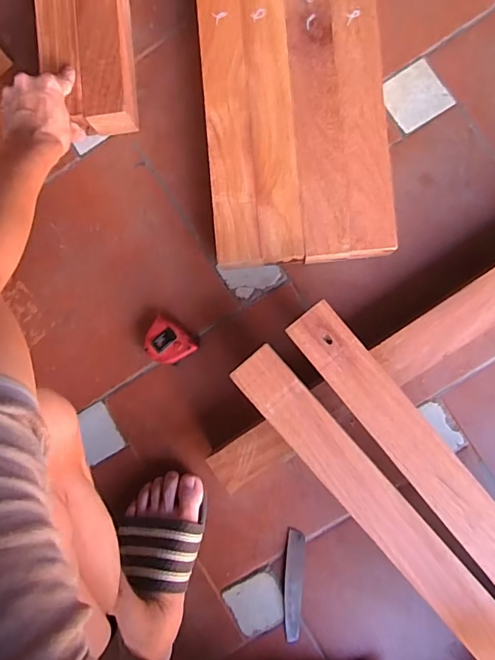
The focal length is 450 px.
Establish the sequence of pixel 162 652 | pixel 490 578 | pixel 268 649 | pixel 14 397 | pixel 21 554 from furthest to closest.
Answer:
pixel 268 649, pixel 162 652, pixel 490 578, pixel 14 397, pixel 21 554

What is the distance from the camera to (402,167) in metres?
0.598

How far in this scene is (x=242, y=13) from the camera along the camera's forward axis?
56.7 cm

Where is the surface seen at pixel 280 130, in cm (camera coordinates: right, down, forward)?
(4.0, -24.4, 55.7)

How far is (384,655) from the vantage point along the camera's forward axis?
569mm

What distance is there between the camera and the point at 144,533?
1.878ft

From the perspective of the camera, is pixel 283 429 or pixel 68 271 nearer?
pixel 283 429

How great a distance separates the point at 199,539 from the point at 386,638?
265 millimetres

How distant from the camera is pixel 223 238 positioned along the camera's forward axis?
561 mm

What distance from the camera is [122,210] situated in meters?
0.627

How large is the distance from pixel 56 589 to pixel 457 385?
531 millimetres

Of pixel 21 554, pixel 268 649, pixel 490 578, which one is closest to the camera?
pixel 21 554

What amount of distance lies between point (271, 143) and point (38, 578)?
0.517 m

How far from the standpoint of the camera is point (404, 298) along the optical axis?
0.603 metres

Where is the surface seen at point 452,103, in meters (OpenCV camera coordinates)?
(0.264, -0.292, 0.584)

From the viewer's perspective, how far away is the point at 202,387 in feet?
2.005

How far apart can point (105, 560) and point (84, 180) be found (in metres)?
0.493

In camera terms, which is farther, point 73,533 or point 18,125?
point 18,125

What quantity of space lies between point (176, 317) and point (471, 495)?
16.00 inches

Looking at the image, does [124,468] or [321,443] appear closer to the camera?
[321,443]

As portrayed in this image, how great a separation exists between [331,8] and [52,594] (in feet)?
2.130

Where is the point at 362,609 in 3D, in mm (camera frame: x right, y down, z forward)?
(146, 355, 577)

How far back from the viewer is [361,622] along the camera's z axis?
1.893ft
